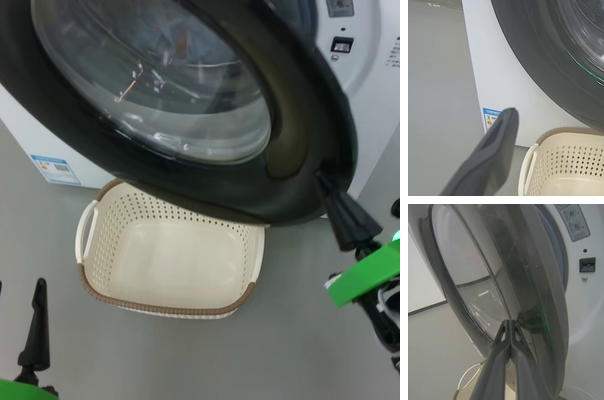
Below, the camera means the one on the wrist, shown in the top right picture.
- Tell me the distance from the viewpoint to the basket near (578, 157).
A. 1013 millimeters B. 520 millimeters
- B
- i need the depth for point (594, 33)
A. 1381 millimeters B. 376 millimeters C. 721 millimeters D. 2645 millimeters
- B
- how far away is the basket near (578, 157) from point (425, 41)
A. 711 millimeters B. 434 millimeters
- A
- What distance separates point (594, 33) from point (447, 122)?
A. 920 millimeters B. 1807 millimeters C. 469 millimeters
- C
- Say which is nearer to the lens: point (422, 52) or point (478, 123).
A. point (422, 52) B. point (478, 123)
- B
